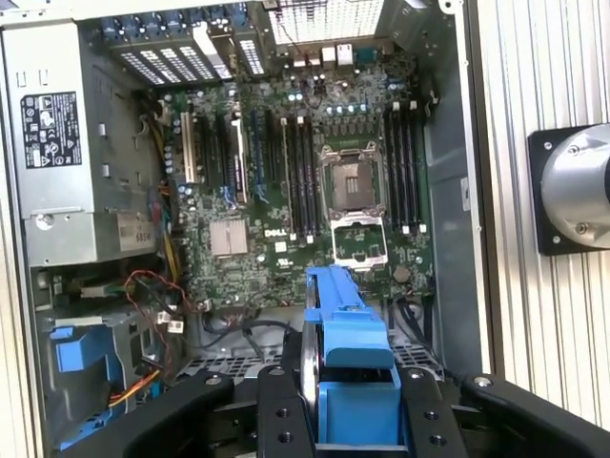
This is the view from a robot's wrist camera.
(1) Guess how far the spot at pixel <151, 124> is from the lens.
a: 257 mm
b: 447 mm
Solution: b
(2) Tell me the distance from the viewpoint to the spot at pixel <583, 70>.
a: 221 mm
b: 478 mm
Solution: b
(3) Quick one: depth of the spot at pixel <378, 420>?
a: 100 mm
b: 60 mm
Solution: a
(4) At what distance from the camera does the spot at pixel <405, 85> appear?
a: 460 mm
b: 229 mm
c: 922 mm
Solution: a
(5) At what distance from the camera does the spot at pixel <135, 346> appear?
a: 628 mm
b: 379 mm
c: 1043 mm
d: 1731 mm
Solution: b
(6) camera to the spot at pixel <479, 27> longer than camera to the spot at pixel <355, 313>?
a: No
b: Yes
Solution: b
